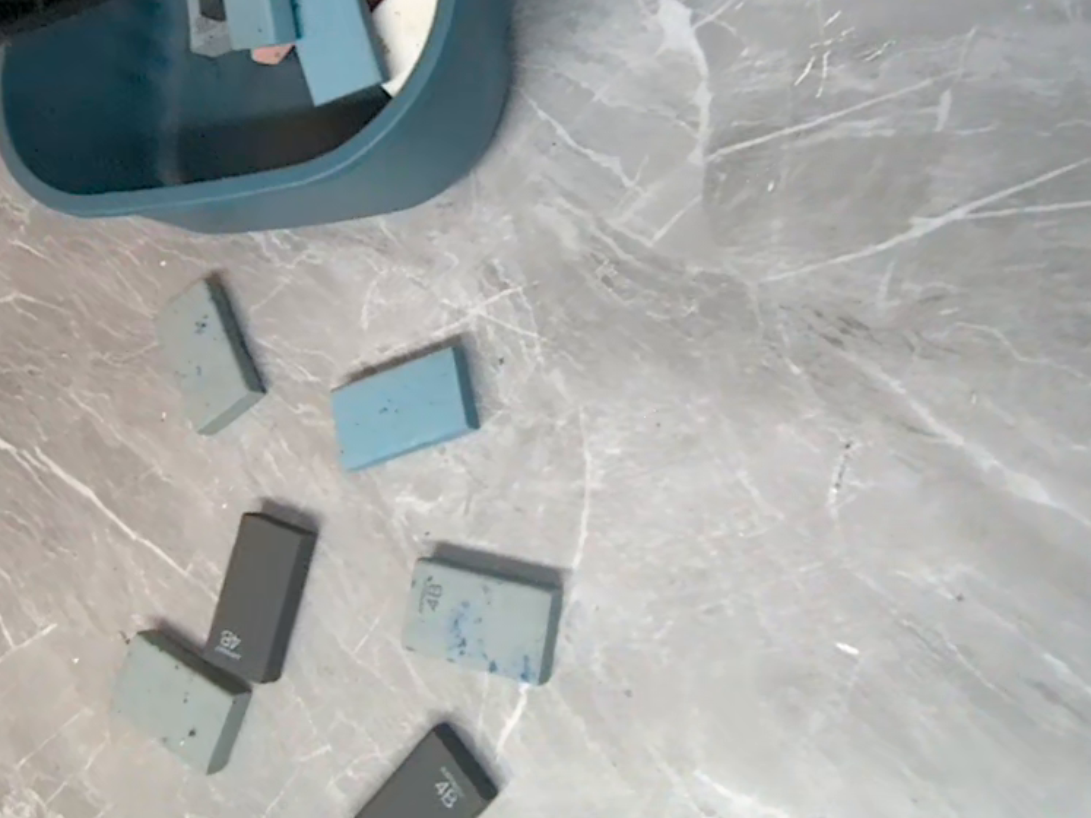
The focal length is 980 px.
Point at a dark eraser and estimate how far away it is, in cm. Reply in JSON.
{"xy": [431, 801], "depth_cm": 27.9}
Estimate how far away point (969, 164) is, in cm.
26.5
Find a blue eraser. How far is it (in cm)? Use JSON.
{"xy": [402, 411], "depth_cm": 30.3}
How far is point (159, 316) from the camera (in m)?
0.34
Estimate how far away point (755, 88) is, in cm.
29.0
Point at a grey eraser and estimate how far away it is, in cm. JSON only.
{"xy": [178, 697], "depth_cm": 31.4}
